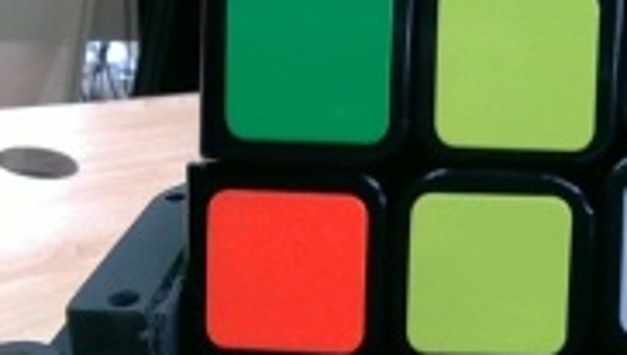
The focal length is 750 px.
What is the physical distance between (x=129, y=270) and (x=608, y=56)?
0.054 meters

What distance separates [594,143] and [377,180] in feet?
0.071

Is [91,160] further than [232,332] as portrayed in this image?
Yes

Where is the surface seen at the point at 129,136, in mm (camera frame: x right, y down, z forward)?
(-135, -30, 570)

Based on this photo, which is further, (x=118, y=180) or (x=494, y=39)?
(x=118, y=180)

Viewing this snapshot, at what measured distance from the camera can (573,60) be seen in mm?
72

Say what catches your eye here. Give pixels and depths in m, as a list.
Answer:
- cube (501, 263): 0.072 m

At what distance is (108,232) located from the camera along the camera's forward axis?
1.406 feet

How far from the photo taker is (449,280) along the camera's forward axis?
0.240 feet

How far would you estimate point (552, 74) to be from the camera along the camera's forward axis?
2.85 inches

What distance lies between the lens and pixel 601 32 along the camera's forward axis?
7.2 cm

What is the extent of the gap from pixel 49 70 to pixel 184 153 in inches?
58.74

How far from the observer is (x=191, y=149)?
572mm

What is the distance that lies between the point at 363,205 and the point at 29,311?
30.4 centimetres

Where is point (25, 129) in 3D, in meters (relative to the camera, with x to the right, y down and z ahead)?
(-0.195, -0.032, 0.532)

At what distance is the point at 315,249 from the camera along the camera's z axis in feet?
0.244

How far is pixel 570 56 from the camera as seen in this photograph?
0.072 m

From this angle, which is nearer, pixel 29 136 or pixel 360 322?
pixel 360 322
